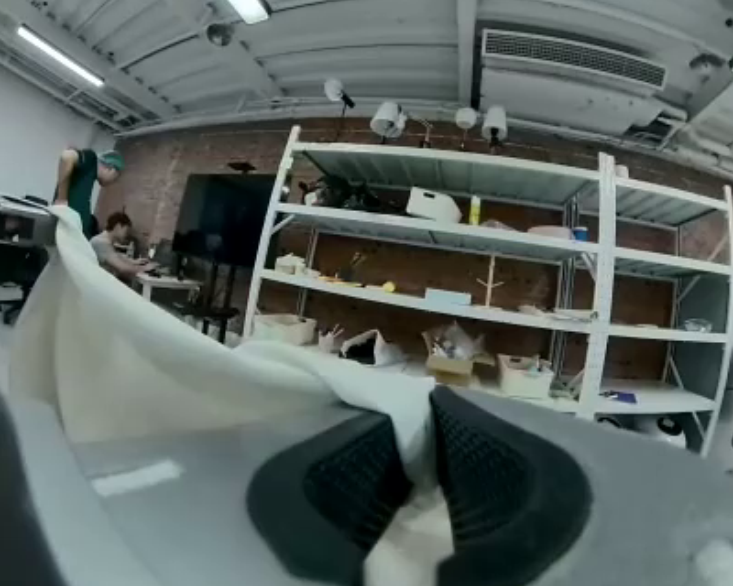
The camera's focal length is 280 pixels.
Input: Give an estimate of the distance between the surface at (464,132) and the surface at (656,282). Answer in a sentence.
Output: I'd say 1.99 meters.
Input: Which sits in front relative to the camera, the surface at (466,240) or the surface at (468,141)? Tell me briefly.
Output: Should be the surface at (466,240).
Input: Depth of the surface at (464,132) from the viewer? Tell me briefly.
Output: About 1.90 meters.
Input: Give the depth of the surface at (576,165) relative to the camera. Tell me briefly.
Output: Roughly 1.60 meters from the viewpoint.
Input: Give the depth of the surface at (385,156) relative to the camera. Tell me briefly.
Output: Looks like 1.55 meters.
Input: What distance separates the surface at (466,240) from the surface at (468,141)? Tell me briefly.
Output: Approximately 0.95 meters.
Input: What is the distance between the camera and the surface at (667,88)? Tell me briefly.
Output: About 0.92 meters.
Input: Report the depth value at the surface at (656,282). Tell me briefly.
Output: 1.39 meters.
